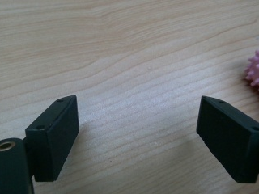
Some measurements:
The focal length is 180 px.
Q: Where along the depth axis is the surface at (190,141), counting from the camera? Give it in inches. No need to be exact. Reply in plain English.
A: The surface at (190,141) appears at a camera distance of 4 inches.
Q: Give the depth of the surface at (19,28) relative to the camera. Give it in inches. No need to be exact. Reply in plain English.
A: From where the picture was taken, the surface at (19,28) is about 6 inches away.
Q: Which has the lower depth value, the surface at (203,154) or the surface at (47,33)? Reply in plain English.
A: Measured from the camera, the closer of the surface at (203,154) and the surface at (47,33) is the surface at (203,154).
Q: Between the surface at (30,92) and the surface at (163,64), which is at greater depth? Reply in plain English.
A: Between the surface at (30,92) and the surface at (163,64), the greater distance from the camera belongs to the surface at (163,64).
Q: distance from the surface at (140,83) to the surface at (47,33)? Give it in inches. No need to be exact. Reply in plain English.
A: The surface at (140,83) and the surface at (47,33) are 4 inches apart.
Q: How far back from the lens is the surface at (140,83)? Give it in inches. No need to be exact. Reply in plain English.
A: The camera sees the surface at (140,83) at a depth of 5 inches.
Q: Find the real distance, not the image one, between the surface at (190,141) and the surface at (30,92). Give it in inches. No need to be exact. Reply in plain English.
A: The distance separating the surface at (190,141) and the surface at (30,92) is roughly 4 inches.
